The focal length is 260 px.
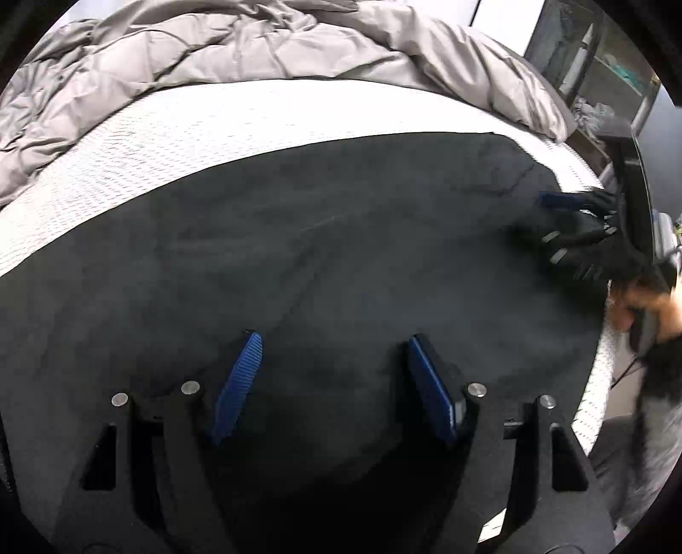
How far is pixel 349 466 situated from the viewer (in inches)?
3.87

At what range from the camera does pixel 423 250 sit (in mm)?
177

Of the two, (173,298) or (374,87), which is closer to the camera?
(173,298)

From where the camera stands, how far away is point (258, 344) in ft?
0.397

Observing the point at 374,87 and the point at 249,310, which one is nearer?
the point at 249,310

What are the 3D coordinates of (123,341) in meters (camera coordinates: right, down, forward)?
(-0.119, 0.039, 0.112)

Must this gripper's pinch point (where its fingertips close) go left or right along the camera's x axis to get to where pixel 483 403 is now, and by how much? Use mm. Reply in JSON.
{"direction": "right", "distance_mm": 48}

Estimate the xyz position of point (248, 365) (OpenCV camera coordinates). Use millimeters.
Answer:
(-37, 40, 107)

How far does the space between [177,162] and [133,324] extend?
15.2 cm

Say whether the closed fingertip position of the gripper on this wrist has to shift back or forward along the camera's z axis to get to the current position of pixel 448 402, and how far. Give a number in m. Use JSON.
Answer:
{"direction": "back", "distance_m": 0.057}

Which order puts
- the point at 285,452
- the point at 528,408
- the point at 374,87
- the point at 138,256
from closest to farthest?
the point at 528,408 → the point at 285,452 → the point at 138,256 → the point at 374,87

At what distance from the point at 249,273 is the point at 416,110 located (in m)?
0.400

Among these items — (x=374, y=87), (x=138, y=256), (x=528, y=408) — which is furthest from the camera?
(x=374, y=87)

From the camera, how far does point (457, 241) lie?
18.6cm

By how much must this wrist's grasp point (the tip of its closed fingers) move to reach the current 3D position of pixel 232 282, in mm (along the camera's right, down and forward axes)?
(-59, -29, 17)

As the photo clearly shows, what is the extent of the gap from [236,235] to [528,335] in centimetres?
21.3

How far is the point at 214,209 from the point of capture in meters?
0.168

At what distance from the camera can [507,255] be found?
0.187 m

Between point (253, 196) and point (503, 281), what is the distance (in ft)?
0.647

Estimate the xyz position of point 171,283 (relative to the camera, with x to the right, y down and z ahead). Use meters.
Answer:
(-0.098, 0.006, 0.139)

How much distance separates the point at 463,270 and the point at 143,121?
40.2cm

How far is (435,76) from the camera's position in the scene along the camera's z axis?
0.455m

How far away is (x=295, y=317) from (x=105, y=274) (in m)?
0.126

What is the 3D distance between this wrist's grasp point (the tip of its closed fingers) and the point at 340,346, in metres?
0.006

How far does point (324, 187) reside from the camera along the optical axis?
195 millimetres

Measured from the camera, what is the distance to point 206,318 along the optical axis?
132 mm
